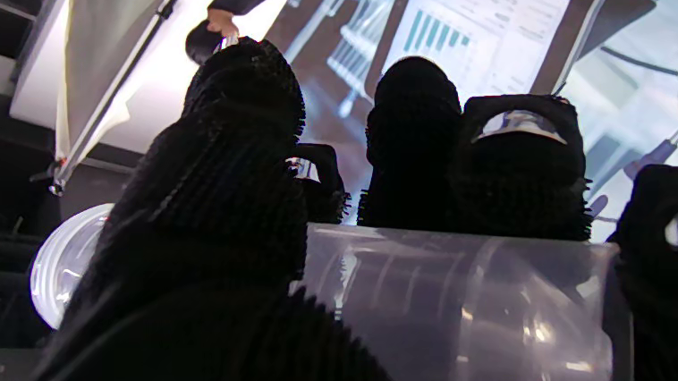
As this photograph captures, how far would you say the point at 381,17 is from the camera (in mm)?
927

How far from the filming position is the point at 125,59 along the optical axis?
1.56 metres

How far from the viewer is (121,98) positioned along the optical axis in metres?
1.57

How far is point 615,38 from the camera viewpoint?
24.93 inches

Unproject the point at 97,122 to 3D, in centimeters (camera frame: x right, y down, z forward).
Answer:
(-73.7, -21.4, 159.2)

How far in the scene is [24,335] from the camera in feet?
9.71

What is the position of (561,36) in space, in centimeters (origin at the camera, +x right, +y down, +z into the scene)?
(33.8, -23.4, 69.4)

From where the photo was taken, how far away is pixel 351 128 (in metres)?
0.92

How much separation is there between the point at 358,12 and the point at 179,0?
0.77 meters

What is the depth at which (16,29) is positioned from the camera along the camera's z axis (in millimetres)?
3872

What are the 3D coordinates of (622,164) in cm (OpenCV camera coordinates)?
(36.0, -3.3, 58.3)

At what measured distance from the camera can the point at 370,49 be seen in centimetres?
92.8

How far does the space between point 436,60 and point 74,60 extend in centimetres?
167.6

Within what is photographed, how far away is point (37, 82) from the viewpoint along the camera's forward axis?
3.56 metres
